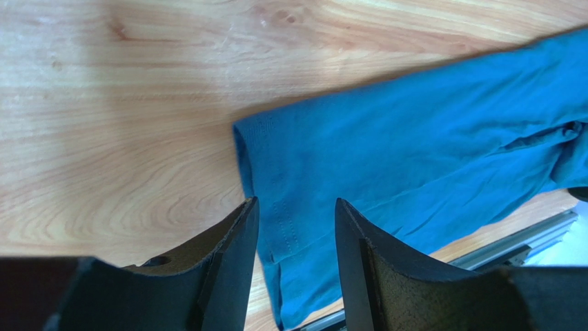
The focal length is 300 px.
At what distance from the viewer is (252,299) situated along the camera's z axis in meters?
0.237

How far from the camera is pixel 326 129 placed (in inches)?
7.19

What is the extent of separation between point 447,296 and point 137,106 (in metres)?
0.137

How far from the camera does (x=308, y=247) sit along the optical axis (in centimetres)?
22.6

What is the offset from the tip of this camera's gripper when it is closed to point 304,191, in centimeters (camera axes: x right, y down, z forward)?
(0.5, -0.3, 4.6)

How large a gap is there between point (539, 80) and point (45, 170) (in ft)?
1.233

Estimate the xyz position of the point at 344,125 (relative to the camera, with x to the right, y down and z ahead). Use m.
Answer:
(0.028, -0.027, 0.188)

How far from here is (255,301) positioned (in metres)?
0.238

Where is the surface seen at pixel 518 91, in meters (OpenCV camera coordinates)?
(0.201, -0.070, 0.269)

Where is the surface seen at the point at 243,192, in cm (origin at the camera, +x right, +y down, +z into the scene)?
(-3.4, 1.5, 18.2)

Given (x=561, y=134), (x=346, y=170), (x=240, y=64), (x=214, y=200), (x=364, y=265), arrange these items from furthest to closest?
1. (x=561, y=134)
2. (x=346, y=170)
3. (x=214, y=200)
4. (x=240, y=64)
5. (x=364, y=265)

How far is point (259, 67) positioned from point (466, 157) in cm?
20.7

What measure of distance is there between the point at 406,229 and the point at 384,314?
234 mm

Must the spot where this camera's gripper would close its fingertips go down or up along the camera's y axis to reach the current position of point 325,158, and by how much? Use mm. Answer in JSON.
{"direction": "up", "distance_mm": 24}

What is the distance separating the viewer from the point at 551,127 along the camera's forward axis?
0.340 metres

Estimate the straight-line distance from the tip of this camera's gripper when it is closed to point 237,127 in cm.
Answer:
5.1

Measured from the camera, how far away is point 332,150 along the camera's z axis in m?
0.194

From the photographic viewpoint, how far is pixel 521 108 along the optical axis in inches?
11.31

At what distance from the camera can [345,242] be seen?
110 mm

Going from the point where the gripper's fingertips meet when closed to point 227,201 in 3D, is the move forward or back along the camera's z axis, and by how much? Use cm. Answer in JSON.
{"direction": "forward", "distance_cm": 3.0}

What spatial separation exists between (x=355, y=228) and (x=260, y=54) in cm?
9.7

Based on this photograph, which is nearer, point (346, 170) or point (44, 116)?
point (44, 116)

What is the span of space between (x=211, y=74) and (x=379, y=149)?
0.130 metres

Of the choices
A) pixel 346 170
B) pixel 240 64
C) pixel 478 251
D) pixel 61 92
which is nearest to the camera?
pixel 61 92

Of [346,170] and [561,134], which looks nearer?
[346,170]

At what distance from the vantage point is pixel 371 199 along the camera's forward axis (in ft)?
0.751
